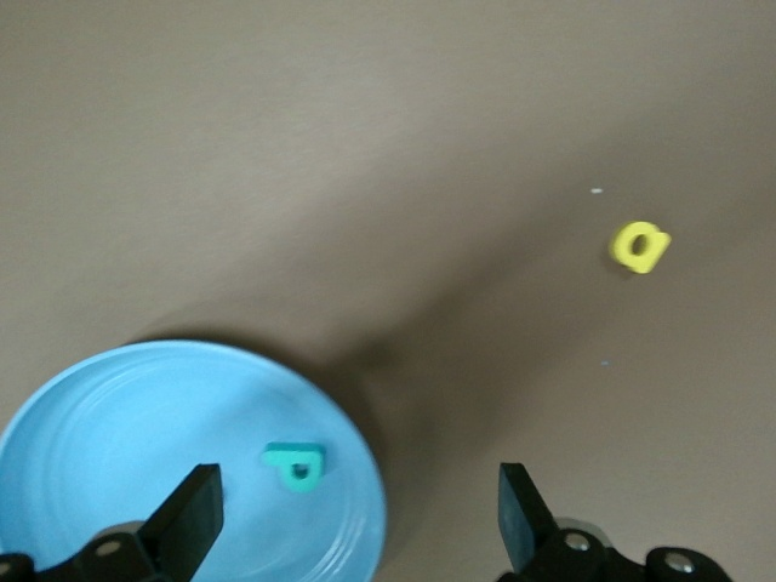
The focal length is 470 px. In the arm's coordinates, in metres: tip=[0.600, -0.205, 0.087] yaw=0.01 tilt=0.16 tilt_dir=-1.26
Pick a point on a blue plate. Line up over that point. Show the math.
Blue plate: pixel (121, 423)
Where the gripper would land: (363, 369)
Error right in the picture ≈ -0.129 m
Error up in the picture ≈ -0.022 m
Picture right, in the arm's axes = (cos(yaw), sin(yaw)) = (cos(0.01), sin(0.01)) = (1.000, 0.010)
Picture up, in the arm's axes = (-sin(yaw), cos(yaw)) = (-0.010, 1.000)
Move = error right × picture right + error up × picture up = -0.129 × (1.000, 0.010) + (-0.022) × (-0.010, 1.000) = (-0.129, -0.023) m
New position = tip + move = (0.600, -0.205) + (-0.129, -0.023) = (0.471, -0.228) m
Distance to move = √((-0.129)² + (-0.023)²) = 0.131 m
Lined up already (within 0.02 m)? 0.131 ≥ 0.02, so no
